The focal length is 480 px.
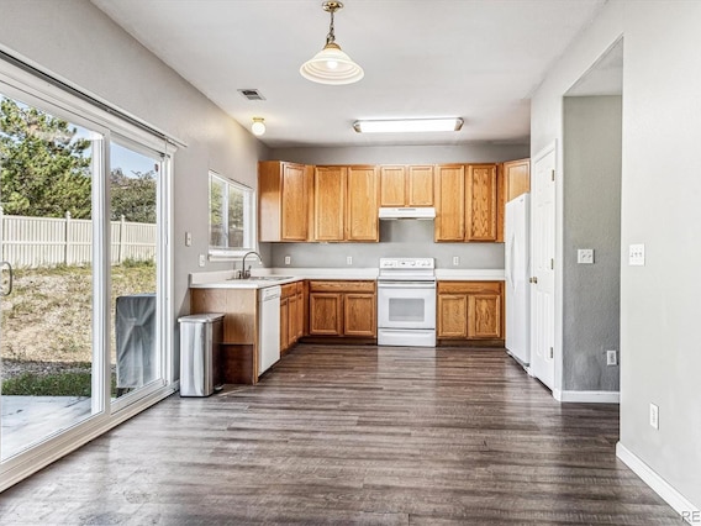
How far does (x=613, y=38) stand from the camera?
8.98 ft

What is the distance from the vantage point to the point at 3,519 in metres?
2.07

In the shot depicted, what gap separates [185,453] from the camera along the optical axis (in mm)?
2761

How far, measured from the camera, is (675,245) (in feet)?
6.77

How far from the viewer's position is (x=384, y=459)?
263cm

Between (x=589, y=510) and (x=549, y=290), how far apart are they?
2.15 meters

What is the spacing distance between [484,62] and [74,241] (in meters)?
3.20

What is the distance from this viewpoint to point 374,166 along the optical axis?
6489mm

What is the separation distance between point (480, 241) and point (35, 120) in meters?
5.07

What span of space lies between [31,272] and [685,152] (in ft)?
10.5

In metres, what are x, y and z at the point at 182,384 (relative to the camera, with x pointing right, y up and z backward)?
(-1.36, -0.98, -3.92)

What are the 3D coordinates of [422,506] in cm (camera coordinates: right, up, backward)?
(32, -108, -212)

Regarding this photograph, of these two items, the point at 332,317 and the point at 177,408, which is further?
the point at 332,317

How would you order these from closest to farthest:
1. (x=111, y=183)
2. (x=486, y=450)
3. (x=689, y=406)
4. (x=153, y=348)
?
(x=689, y=406) < (x=486, y=450) < (x=111, y=183) < (x=153, y=348)

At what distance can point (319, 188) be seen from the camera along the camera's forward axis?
6.58 metres

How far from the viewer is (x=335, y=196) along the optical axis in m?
6.54

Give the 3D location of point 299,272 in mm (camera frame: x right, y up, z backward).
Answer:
(-725, -132, -6835)

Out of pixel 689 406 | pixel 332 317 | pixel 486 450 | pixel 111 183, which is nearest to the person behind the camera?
pixel 689 406

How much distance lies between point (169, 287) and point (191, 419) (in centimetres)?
113

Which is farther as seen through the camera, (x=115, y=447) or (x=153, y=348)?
(x=153, y=348)

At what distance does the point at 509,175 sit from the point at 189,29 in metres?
4.07

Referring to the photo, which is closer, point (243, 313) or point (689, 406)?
point (689, 406)

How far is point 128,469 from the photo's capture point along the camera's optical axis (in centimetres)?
254
